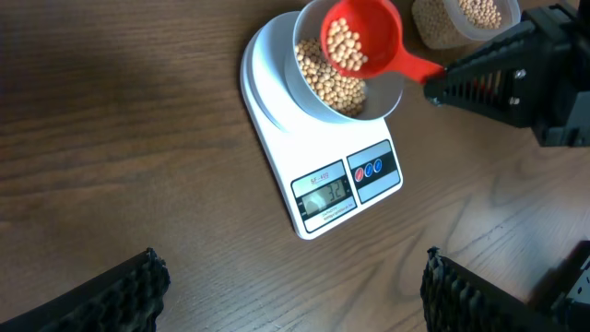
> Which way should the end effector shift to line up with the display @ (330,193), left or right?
right
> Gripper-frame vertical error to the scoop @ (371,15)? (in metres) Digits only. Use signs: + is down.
-0.076
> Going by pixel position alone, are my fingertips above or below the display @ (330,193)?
Below.
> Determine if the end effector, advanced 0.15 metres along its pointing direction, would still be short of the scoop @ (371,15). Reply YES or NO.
YES.
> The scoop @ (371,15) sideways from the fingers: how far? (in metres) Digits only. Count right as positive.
0.059
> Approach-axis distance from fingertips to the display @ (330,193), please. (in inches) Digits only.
7.8
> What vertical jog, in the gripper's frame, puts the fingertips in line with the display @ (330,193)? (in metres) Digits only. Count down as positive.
0.091
